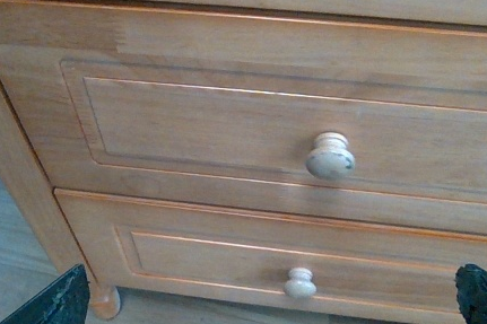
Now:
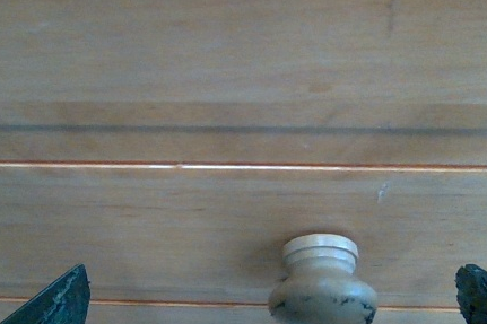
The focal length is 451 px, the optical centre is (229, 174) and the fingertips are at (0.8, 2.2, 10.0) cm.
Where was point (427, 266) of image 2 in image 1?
[381, 159]
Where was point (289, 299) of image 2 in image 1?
[315, 154]
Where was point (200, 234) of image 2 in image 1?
[278, 130]
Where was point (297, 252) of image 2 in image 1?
[320, 140]
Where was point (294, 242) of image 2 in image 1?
[319, 136]
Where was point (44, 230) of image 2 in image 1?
[206, 123]
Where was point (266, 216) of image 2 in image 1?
[308, 121]
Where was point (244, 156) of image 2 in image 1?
[306, 91]
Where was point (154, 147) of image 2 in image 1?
[268, 83]
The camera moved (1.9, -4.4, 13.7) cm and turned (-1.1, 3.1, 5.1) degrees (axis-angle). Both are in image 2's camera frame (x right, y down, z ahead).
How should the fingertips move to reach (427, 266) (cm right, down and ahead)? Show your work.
Same point in image 1: (381, 159)
Lens distortion: small
With the camera's turn undone = (381, 159) rotated by (1.1, -3.1, -5.1) degrees = (352, 138)
Parallax in y = 138 - 266 = -128 px
Pixels from centre = 138 - 174 = -36 px
Depth = (focal length · move down - pixels from centre · move ahead) / parallax = (451 · (-4.4) - (-36) · 13.7) / (-128) = (-1984.4 - (-493.2)) / (-128) = -1491.2 / (-128) = 11.7 cm
Right of the camera = (x - centre x) · depth / focal length = (427 - 229) · 11.7 / 451 = 5.1 cm
Down from the camera = (y - centre y) · depth / focal length = (266 - 174) · 11.7 / 451 = 2.4 cm
Offset = (right, down, depth) - fingertips = (5.1, 2.4, 11.7) - (0.8, 2.2, 10.0) = (4.3, 0.2, 1.7) cm
Between the fingers? maybe
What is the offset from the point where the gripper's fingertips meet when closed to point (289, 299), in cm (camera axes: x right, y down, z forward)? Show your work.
Same point in image 1: (315, 154)
Lens distortion: small
With the camera's turn undone = (315, 154) rotated by (1.1, -3.1, -5.1) degrees = (288, 139)
Parallax in y = 139 - 299 = -160 px
Pixels from centre = 139 - 174 = -35 px
Depth = (focal length · move down - pixels from centre · move ahead) / parallax = (451 · (-4.4) - (-35) · 13.7) / (-160) = (-1984.4 - (-479.5)) / (-160) = -1504.9 / (-160) = 9.4 cm
Right of the camera = (x - centre x) · depth / focal length = (289 - 229) · 9.4 / 451 = 1.3 cm
Down from the camera = (y - centre y) · depth / focal length = (299 - 174) · 9.4 / 451 = 2.6 cm
Offset = (right, down, depth) - fingertips = (1.3, 2.6, 9.4) - (0.8, 2.2, 10.0) = (0.5, 0.4, -0.6) cm
Between the fingers? yes
